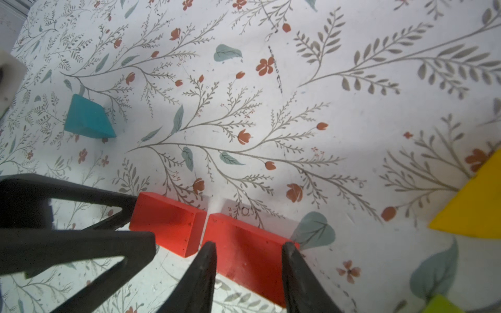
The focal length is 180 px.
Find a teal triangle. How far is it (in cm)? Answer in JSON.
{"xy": [87, 119], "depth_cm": 18.3}
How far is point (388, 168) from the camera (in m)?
0.105
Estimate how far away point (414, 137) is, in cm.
10.4
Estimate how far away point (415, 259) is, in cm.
9.1
